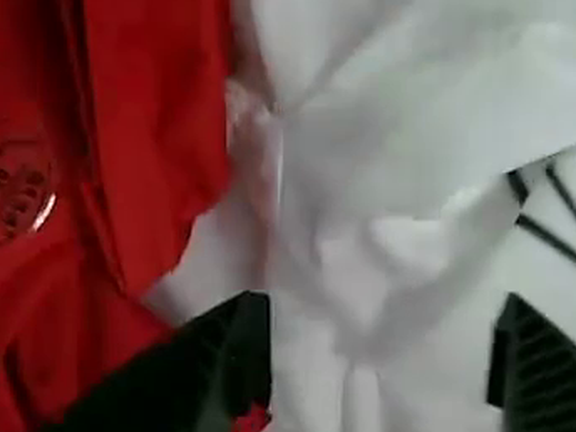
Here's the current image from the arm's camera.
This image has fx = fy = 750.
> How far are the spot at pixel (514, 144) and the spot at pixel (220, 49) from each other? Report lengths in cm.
7.8 cm.
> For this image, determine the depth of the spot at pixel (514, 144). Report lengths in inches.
6.0 in.
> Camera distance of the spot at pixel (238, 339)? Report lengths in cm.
11.9 cm.
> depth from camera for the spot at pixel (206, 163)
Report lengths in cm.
19.7 cm.
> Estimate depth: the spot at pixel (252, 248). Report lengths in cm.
23.3 cm.
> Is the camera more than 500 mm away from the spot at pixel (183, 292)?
No.
